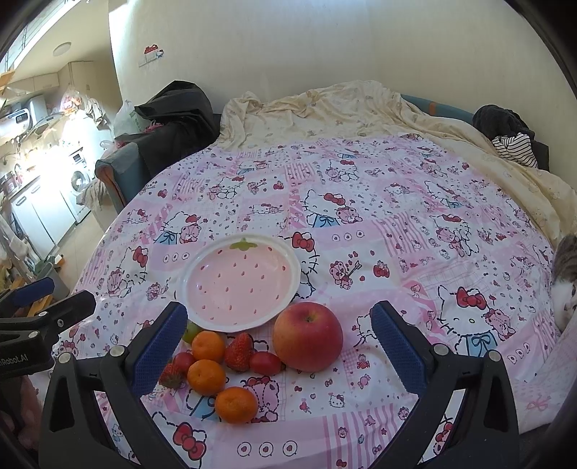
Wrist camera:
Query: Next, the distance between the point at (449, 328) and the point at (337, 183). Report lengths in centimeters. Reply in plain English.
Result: That's roughly 41.5 centimetres.
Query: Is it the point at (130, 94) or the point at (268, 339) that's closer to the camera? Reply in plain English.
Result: The point at (268, 339), I think.
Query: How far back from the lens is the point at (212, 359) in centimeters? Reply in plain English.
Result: Maybe 22.6 centimetres.
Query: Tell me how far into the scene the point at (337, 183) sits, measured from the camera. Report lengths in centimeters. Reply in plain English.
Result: Estimated at 52.7 centimetres.
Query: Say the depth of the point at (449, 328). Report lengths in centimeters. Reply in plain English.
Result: Around 20.6 centimetres.
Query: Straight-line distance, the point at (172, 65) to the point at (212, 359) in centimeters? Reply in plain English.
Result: approx 177.0 centimetres
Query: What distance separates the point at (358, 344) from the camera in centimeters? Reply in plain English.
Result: Around 23.0 centimetres.
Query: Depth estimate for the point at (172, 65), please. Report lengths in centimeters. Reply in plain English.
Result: Approximately 108.6 centimetres.
